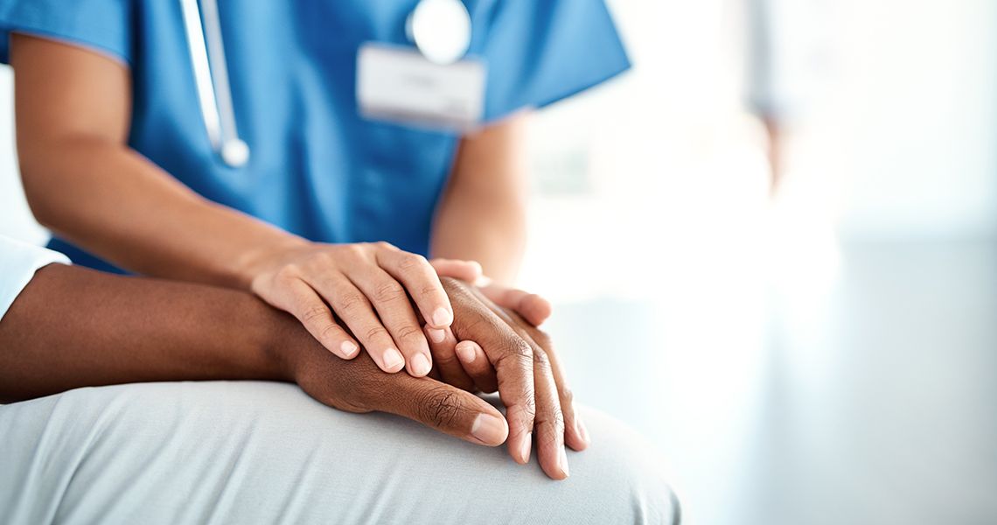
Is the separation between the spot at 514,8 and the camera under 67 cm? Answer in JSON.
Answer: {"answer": false}
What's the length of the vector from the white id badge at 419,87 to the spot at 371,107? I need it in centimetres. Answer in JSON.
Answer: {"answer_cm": 3.5}
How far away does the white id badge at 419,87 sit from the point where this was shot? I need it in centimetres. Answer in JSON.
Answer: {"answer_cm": 84.1}
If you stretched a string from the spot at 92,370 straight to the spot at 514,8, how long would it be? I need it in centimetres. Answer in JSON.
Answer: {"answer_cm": 40.3}
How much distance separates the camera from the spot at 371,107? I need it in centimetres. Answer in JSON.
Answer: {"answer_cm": 83.1}
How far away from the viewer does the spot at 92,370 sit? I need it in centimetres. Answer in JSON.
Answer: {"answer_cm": 59.4}
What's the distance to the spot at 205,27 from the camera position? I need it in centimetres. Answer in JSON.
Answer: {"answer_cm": 76.7}
